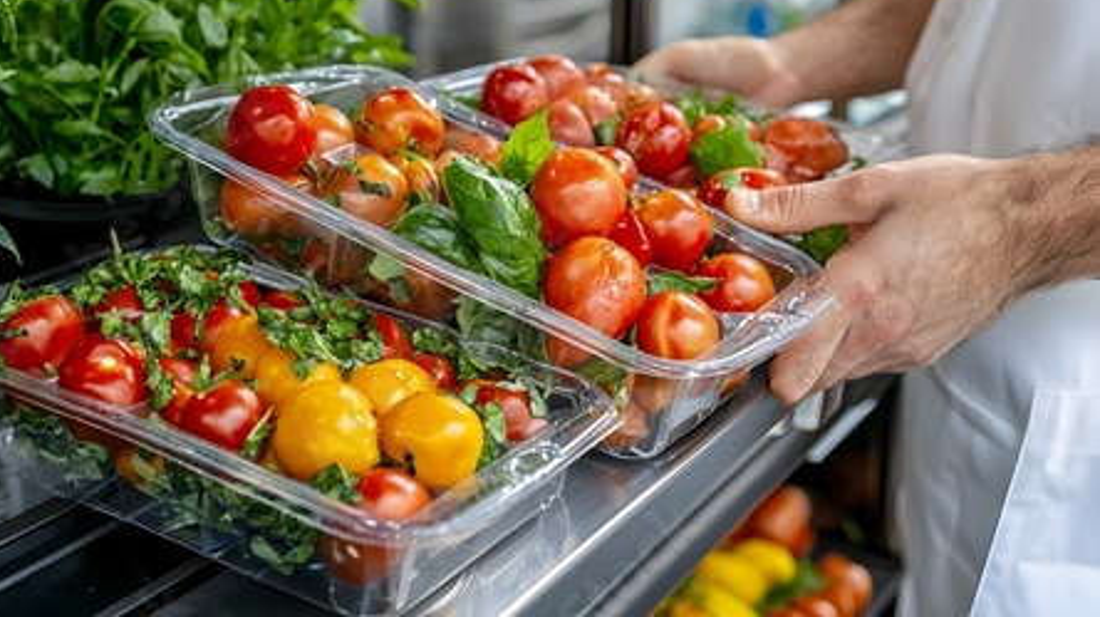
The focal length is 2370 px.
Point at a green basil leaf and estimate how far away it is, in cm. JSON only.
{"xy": [528, 149], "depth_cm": 94.0}
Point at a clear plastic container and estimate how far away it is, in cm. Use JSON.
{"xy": [449, 281], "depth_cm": 89.8}
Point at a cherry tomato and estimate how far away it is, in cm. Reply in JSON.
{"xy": [377, 504], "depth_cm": 78.7}
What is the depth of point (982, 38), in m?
1.127
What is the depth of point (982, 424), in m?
1.123
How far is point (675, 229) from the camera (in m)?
0.943
